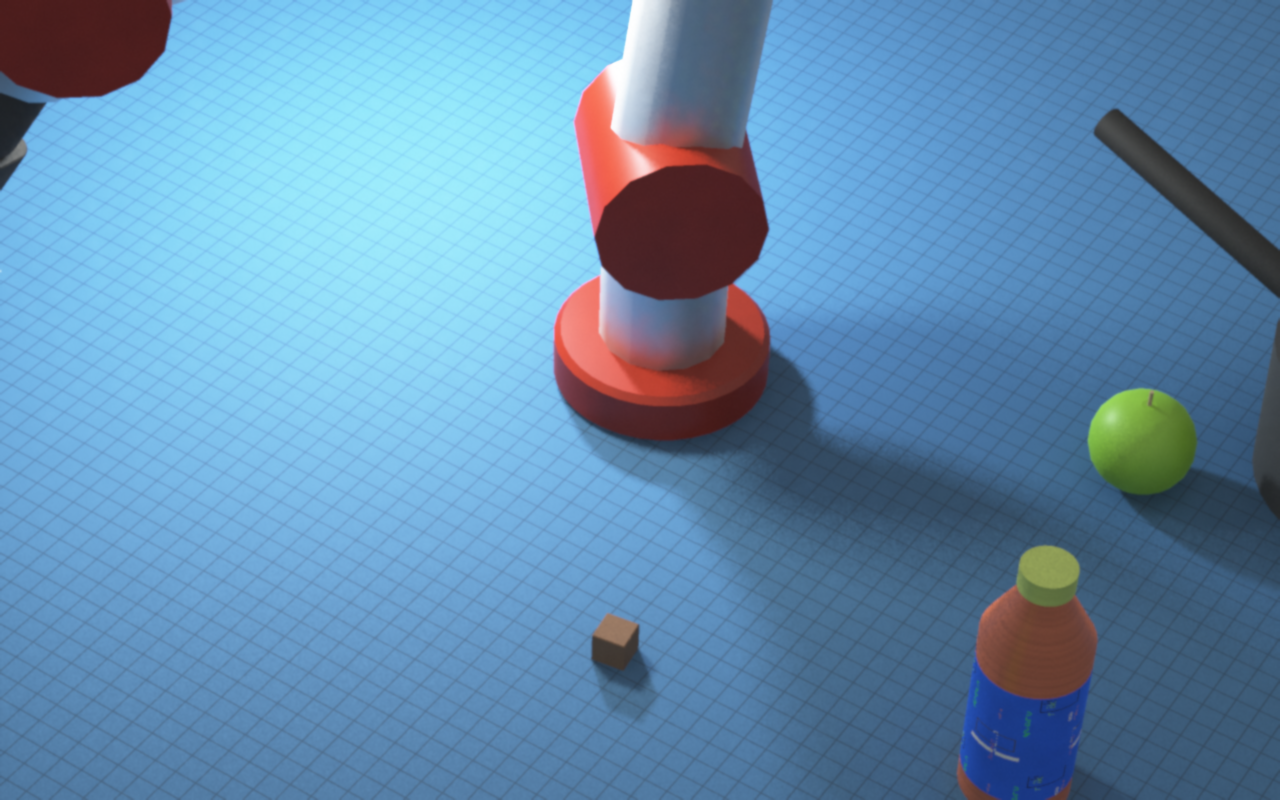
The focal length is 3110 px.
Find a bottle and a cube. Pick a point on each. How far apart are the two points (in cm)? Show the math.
Bottle: pixel (1029, 685), depth ≈ 156.5 cm
Cube: pixel (615, 641), depth ≈ 169.5 cm
Gap in the image plane ≈ 21.0 cm
Depth gap = 169.5 − 156.5 = 13.0 cm
Distance = √(gap in the image plane² + depth gap²) = √(21.0² + 13.0²) = 24.7 cm
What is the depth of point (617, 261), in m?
1.756
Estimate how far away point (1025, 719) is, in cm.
158.2
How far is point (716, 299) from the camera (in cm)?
182.1
